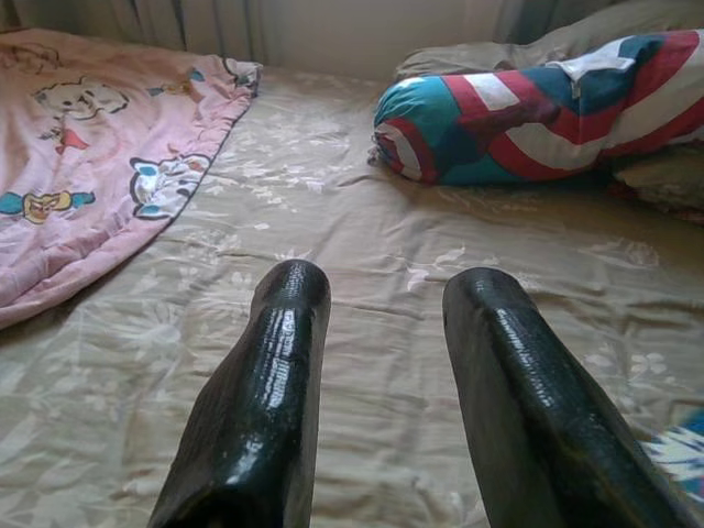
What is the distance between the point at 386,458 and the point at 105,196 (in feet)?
1.859

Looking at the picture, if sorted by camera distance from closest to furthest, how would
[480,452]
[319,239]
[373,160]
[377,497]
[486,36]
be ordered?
[480,452] → [377,497] → [319,239] → [373,160] → [486,36]

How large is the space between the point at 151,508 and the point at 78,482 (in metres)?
0.070

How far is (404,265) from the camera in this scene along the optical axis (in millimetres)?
663

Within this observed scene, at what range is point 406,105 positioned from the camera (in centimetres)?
78.4

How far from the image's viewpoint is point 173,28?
4.128 ft

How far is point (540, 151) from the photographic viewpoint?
77.8 centimetres

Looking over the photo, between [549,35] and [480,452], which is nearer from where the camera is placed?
[480,452]

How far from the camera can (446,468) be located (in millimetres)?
425

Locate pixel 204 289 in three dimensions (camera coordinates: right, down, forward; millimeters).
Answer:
(-195, 32, 579)

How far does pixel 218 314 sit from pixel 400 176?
46.7cm

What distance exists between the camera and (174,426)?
16.93 inches

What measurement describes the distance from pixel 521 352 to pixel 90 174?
0.805 metres

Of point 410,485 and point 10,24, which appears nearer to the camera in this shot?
point 410,485

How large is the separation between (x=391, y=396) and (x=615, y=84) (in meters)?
0.642

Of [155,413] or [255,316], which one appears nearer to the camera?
[255,316]

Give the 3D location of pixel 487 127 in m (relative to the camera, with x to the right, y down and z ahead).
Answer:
(0.239, -0.244, 0.767)

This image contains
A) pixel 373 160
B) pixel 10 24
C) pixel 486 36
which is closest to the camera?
pixel 373 160

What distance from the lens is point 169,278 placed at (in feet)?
1.920

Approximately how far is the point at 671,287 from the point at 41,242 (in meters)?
0.920

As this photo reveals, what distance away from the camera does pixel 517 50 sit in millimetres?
981

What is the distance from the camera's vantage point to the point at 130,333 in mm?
509

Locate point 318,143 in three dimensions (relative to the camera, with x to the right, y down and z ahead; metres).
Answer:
(-0.072, -0.261, 0.938)
